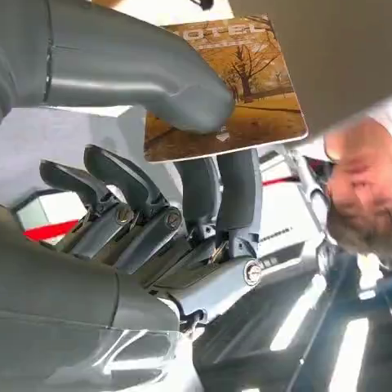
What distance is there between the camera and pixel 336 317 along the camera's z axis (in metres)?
3.95

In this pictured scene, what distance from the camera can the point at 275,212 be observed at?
612.4 cm

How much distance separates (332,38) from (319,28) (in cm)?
1.6

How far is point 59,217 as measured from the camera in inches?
132.58

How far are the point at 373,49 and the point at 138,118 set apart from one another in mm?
1464

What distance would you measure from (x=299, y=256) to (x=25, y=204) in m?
4.41

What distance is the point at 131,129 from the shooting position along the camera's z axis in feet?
5.18

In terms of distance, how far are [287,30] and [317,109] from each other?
3.09 inches

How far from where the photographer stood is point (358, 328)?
3352 mm

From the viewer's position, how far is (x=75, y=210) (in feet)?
11.55

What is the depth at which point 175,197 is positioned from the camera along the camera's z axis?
1.57 meters

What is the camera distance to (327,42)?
10.74 inches

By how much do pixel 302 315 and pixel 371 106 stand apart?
4.60 meters

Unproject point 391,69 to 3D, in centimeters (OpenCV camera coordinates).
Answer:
(14.2, -9.3, 24.4)

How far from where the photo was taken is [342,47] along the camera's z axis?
0.27 meters

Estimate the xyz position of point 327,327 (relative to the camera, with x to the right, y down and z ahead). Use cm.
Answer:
(143.0, 143.0, 371.3)

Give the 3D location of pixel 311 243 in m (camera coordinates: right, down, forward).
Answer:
(1.998, 0.810, 5.932)
